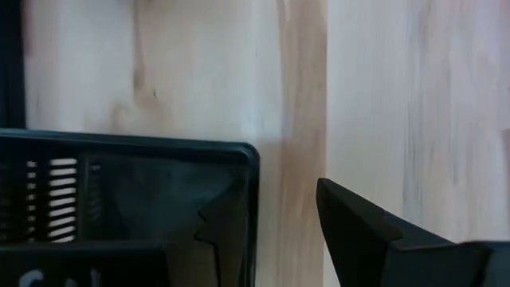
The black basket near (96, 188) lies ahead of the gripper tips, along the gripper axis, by 6.8 cm.
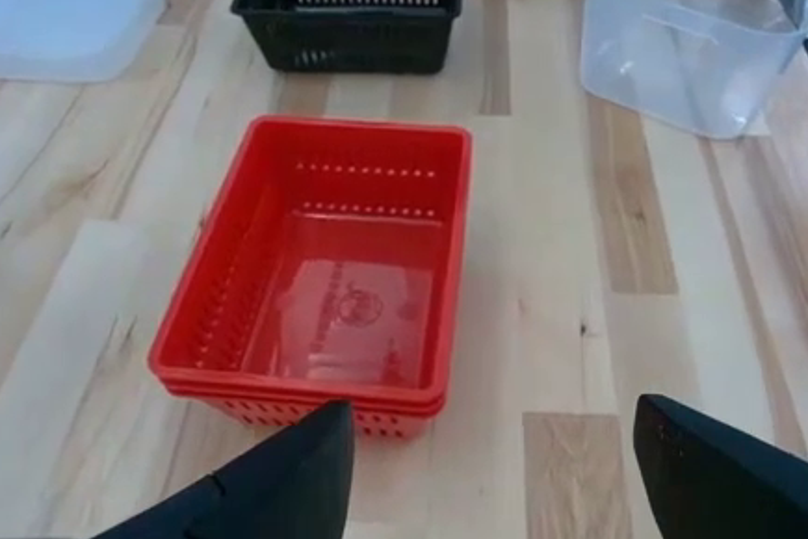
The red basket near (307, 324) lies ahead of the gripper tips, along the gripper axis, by 20.1 cm.
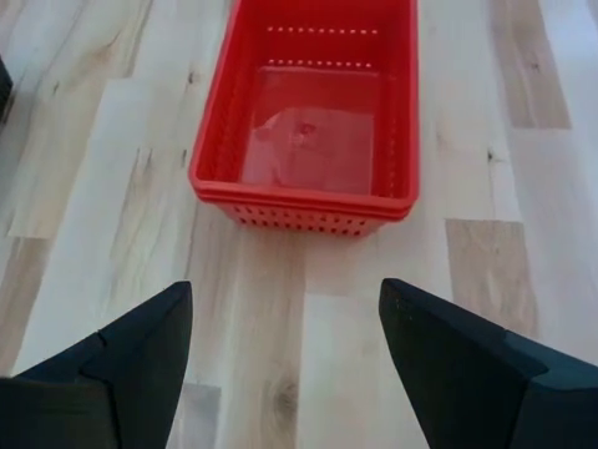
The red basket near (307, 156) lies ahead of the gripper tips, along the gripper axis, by 18.9 cm.
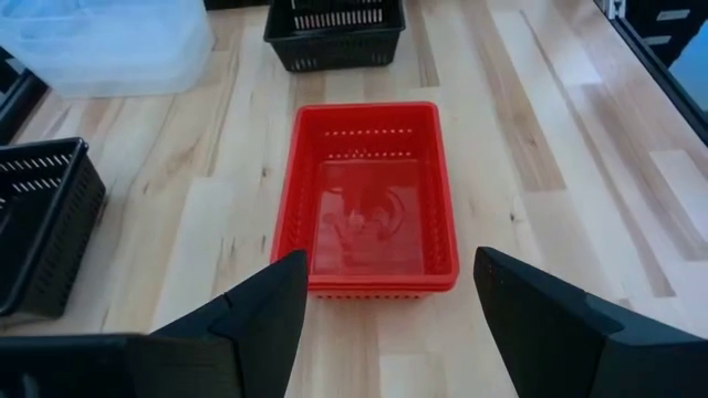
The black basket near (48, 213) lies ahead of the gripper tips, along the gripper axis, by 15.1 cm.
